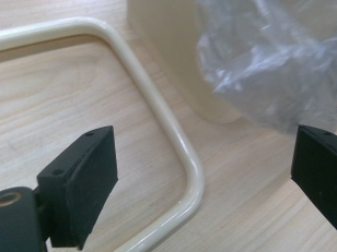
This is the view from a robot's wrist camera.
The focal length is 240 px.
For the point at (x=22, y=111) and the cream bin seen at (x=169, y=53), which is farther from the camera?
the cream bin seen at (x=169, y=53)

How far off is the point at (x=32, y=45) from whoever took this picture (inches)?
~6.9 inches

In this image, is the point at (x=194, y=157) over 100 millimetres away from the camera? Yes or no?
yes

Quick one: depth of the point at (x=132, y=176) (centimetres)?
~15.3 centimetres

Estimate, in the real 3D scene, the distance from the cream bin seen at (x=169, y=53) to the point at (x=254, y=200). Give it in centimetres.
~12.4 centimetres

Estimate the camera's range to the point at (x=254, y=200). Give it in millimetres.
~164 millimetres

